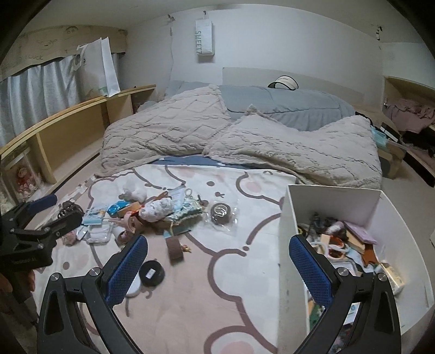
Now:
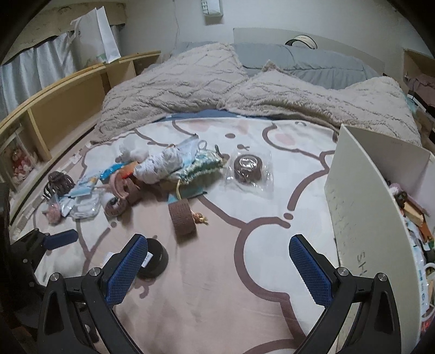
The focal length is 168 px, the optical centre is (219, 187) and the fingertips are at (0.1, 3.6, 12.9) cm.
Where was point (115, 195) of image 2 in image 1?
[126, 229]
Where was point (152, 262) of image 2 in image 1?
[154, 276]
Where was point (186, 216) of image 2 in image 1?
[177, 247]
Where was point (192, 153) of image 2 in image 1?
[181, 201]
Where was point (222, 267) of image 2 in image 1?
[199, 279]
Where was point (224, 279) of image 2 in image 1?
[200, 286]
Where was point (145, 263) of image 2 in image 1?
[149, 275]
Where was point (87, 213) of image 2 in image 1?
[100, 239]
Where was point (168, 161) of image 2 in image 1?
[164, 208]
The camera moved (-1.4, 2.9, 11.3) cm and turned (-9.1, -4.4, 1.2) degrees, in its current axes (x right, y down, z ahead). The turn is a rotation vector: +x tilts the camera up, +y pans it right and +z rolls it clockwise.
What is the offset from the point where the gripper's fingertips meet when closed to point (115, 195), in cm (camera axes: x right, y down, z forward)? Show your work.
Match in image 1: (126, 229)
Lens distortion: large, but it mostly cancels out here
Without the rotation = (126, 229) rotated by (9.1, 4.4, -1.2) degrees = (145, 202)
Disparity in x = 145 - 115 = 30 px
Pixels from centre = 145 - 219 = -74 px
Depth = (focal length * move right - pixels from centre * move ahead) / disparity = (168 * (-1.4) - (-74) * 11.3) / 30 = (-235.2 - (-836.2)) / 30 = 601 / 30 = 20.0 cm
Right of the camera ~ -14.3 cm
Down from the camera ~ 1.1 cm
From the fingertips = (right, down, depth) - fingertips = (-14.3, 1.1, 20.0) - (0.1, 3.6, 12.9) = (-14.4, -2.5, 7.1) cm
Between the fingers? no
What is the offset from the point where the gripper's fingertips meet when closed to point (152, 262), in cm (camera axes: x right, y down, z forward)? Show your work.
Match in image 1: (154, 276)
Lens distortion: too large to triangulate
Depth by eye ~ 16.6 cm
Right of the camera ~ -7.6 cm
Down from the camera ~ 8.5 cm
From the fingertips = (right, down, depth) - fingertips = (-7.6, 8.5, 16.6) - (0.1, 3.6, 12.9) = (-7.7, 4.9, 3.7) cm
Between the fingers? no
